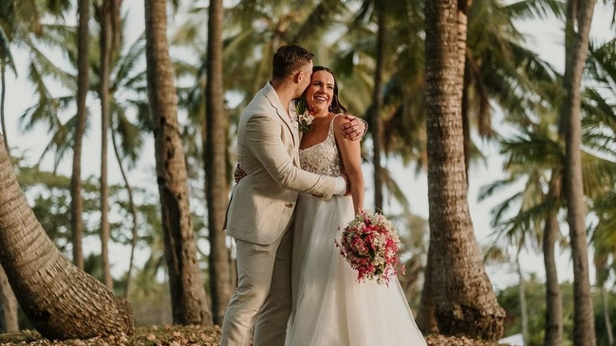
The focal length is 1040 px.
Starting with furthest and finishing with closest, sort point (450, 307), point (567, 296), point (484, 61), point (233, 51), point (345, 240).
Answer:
point (567, 296), point (233, 51), point (484, 61), point (450, 307), point (345, 240)

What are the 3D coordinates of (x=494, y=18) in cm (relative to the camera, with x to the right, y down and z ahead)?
(395, -327, 2203)

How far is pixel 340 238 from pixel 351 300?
1.41 feet

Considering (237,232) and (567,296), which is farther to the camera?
(567,296)

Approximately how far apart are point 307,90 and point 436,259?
19.3 feet

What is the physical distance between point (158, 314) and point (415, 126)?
26.8 metres

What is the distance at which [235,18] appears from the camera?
26.7 meters

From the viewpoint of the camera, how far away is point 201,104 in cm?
3316

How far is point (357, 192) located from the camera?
7348 mm

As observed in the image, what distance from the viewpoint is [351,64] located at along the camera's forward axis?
3128cm

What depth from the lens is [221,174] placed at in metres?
16.9

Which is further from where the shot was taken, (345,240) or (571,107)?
(571,107)

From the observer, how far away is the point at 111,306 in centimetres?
920

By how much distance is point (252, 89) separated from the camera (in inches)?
1367

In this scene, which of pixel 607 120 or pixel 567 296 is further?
pixel 567 296

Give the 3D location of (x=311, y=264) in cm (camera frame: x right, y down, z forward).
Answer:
(3, 62, 710)

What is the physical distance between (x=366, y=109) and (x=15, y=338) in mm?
24746

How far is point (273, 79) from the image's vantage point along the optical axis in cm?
719

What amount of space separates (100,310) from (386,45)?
21080mm

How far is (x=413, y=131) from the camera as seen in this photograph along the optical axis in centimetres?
3173

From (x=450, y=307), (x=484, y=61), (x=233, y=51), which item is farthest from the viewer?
(x=233, y=51)

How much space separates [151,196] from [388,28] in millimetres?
15909

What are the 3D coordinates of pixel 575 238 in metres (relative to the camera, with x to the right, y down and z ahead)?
(4.41, 1.08, 17.17)
